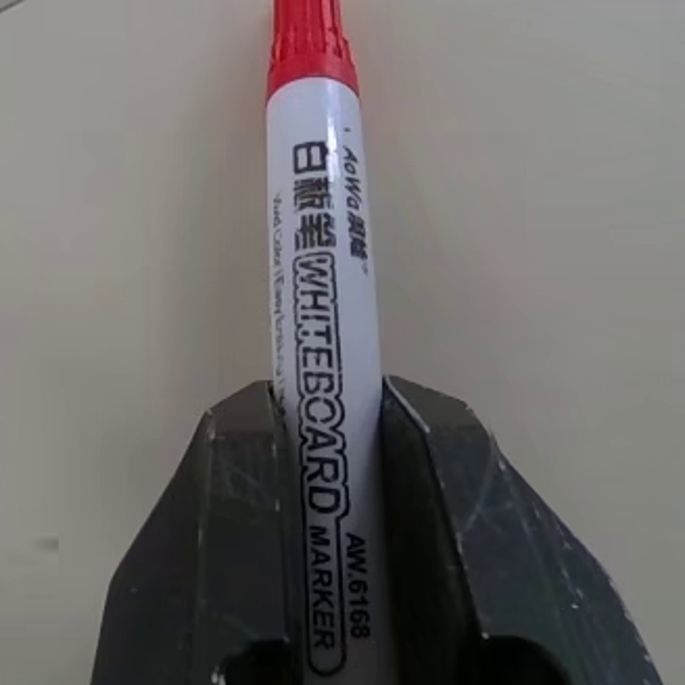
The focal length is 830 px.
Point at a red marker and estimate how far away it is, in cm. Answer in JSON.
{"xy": [316, 345], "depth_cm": 9.3}
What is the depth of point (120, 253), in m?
0.119
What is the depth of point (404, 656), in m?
0.078
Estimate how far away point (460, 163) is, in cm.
12.0
